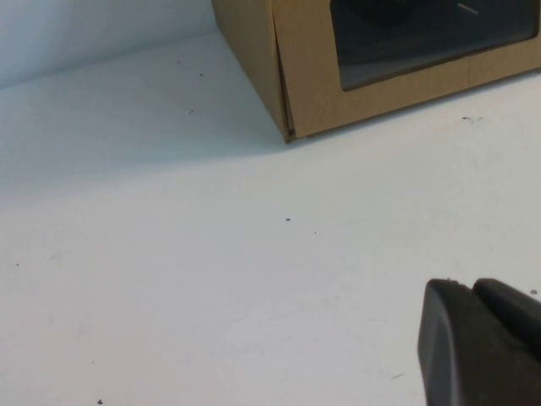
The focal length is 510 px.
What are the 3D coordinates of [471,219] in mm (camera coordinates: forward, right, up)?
(326, 130, -6)

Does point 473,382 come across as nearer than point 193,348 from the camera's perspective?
Yes

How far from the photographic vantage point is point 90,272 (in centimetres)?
34.2

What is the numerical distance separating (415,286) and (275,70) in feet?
0.62

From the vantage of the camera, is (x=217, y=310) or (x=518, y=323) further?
(x=217, y=310)

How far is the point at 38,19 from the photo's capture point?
586mm

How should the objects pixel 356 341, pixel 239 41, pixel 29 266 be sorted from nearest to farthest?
pixel 356 341, pixel 29 266, pixel 239 41

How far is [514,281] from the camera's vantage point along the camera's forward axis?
284 mm

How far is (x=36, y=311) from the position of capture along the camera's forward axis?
323mm

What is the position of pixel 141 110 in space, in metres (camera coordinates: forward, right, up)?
(0.514, -0.123, 0.099)

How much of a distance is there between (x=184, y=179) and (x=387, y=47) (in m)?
0.19

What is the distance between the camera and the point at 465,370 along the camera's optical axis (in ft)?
0.25

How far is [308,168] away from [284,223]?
0.211ft

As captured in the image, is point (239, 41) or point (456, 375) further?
point (239, 41)

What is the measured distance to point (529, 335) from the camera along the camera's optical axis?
88 mm

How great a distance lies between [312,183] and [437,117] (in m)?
0.13

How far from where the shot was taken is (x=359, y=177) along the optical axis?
0.38 meters

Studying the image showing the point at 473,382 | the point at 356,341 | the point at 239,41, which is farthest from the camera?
the point at 239,41

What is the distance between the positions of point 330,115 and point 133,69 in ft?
0.95

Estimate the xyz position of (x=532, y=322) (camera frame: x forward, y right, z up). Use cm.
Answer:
(9.2, 4.8, -2.0)

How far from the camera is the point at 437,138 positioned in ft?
1.31

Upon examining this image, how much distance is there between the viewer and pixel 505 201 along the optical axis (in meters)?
0.33

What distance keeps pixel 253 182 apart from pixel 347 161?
7.4 centimetres
